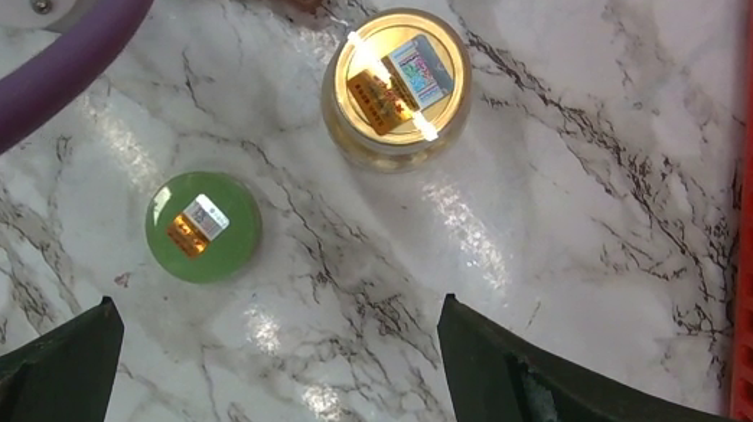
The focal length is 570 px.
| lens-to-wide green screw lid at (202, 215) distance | 24.7 centimeters |
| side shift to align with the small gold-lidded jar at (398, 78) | 3.3 centimeters to the right |
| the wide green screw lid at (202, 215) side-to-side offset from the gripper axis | 3.6 centimeters to the left |
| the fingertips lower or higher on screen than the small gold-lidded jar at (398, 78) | lower |
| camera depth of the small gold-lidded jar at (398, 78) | 15.6 centimeters |
